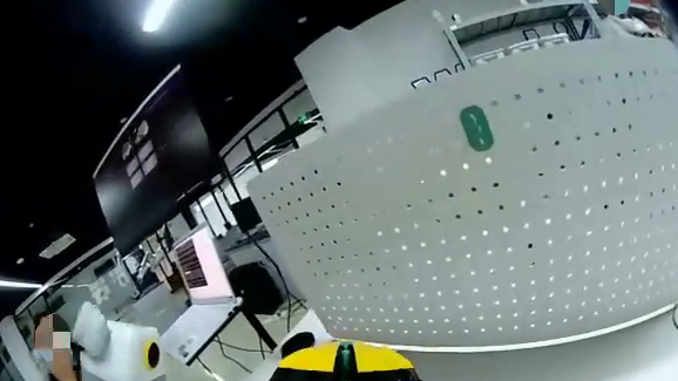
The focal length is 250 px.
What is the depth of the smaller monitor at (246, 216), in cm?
280.0
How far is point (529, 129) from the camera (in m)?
0.169
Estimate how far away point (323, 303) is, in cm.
45.5
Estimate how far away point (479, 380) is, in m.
0.263
